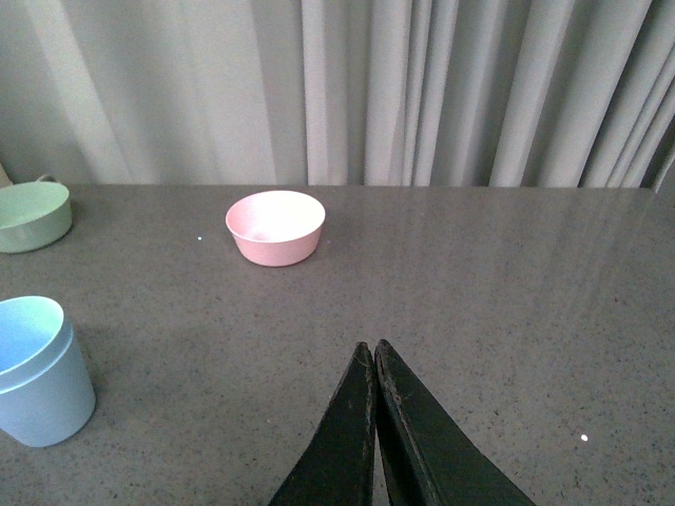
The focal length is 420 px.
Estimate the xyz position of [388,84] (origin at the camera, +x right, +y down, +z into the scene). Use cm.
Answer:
(6.9, -23.4, 56.6)

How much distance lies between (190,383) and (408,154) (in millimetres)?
448

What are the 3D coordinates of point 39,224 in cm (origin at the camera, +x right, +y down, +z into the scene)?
(-36.4, -4.2, 50.8)

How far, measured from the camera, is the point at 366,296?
1.496ft

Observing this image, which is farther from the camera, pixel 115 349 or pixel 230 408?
pixel 115 349

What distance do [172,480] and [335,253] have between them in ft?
0.989

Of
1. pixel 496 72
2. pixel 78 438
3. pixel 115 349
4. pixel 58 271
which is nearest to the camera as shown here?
pixel 78 438

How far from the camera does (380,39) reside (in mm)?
535

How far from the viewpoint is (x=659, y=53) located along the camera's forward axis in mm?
531

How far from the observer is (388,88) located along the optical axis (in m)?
0.568

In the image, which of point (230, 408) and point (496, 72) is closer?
point (230, 408)

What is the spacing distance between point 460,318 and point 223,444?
0.829 ft

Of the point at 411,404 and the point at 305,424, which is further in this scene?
the point at 305,424

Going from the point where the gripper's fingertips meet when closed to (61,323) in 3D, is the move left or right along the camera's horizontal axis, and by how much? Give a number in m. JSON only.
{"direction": "left", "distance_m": 0.199}

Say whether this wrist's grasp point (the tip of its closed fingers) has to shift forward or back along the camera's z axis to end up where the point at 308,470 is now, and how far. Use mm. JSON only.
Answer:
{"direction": "back", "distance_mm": 39}

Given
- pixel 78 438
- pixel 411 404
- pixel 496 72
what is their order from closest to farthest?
1. pixel 411 404
2. pixel 78 438
3. pixel 496 72

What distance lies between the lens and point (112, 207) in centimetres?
61.3

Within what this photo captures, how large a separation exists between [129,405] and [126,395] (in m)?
0.011

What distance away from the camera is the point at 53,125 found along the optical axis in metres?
0.634

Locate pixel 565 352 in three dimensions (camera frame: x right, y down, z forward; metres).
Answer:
(0.215, 0.089, 0.393)

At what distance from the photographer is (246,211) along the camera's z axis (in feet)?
1.759

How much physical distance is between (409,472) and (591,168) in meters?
0.729

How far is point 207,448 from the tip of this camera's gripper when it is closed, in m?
0.268

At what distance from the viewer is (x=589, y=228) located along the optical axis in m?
0.576

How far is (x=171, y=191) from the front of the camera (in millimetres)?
655

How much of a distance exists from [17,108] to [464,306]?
0.693 m

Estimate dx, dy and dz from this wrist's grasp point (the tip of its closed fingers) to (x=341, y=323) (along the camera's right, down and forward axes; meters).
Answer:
(-0.004, 0.043, 0.322)
